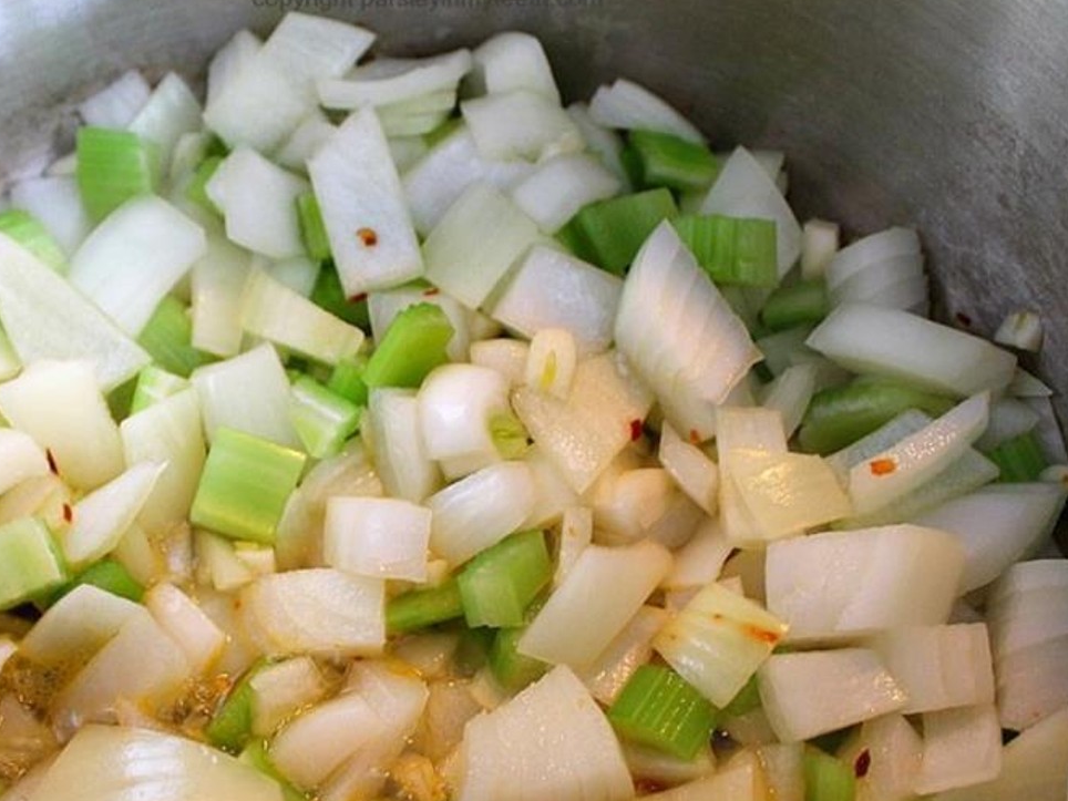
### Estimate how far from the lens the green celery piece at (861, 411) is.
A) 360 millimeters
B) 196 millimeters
A)

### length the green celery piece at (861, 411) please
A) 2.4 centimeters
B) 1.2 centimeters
A)

